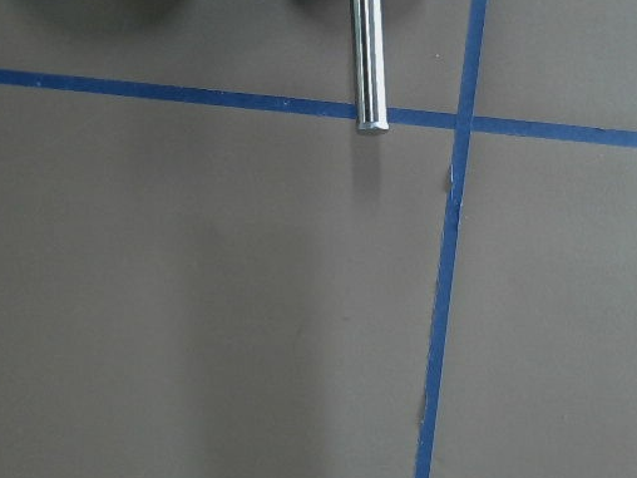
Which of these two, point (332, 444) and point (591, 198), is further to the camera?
point (332, 444)

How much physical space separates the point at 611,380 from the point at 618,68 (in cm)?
20.4

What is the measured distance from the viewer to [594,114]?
36.6 cm

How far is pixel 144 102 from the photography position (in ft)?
1.294

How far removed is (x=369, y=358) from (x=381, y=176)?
0.122 meters

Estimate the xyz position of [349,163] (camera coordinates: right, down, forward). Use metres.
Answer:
(0.020, -0.050, 0.384)

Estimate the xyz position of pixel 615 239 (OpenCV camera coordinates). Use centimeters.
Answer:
(19.3, 0.0, 37.0)

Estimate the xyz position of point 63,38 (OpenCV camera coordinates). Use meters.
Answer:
(-0.172, -0.136, 0.397)

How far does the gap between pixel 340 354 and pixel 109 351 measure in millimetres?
159

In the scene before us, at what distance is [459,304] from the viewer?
15.05 inches

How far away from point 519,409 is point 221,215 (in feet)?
0.781

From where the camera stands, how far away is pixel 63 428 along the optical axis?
16.31 inches

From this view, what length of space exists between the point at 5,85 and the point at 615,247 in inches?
16.65

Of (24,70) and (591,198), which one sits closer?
(591,198)

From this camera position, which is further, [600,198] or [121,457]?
[121,457]

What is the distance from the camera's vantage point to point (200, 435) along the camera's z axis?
1.330 feet

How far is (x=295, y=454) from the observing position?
1.312 feet

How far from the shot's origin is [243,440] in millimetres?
403

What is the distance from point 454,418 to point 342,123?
21.0 centimetres

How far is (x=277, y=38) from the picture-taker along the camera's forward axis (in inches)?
15.07

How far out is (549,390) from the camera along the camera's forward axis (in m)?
0.380
